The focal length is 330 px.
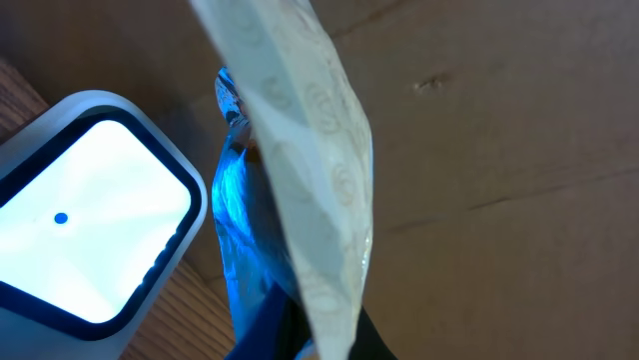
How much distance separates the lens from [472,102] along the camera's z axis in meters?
0.179

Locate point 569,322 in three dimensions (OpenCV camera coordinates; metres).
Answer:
(0.208, 0.118, 0.263)

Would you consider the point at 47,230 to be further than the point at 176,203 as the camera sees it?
No

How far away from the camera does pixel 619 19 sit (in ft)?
0.498

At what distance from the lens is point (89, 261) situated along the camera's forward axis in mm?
125

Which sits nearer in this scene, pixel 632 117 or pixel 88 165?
pixel 88 165

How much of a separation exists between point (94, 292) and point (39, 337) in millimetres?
20

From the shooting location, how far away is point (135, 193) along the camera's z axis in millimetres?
140

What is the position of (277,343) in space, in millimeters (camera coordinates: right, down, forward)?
(-7, 31, 60)

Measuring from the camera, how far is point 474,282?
0.251 meters

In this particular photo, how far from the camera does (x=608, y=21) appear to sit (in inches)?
6.00

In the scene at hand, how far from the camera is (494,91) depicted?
17.5cm

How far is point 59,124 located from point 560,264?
30.6cm

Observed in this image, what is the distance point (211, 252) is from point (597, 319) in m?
0.316

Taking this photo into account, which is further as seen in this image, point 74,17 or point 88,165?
point 74,17

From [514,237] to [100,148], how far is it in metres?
0.251

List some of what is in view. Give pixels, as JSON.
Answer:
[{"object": "packet", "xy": [319, 200]}]

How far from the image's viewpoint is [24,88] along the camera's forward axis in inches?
7.47
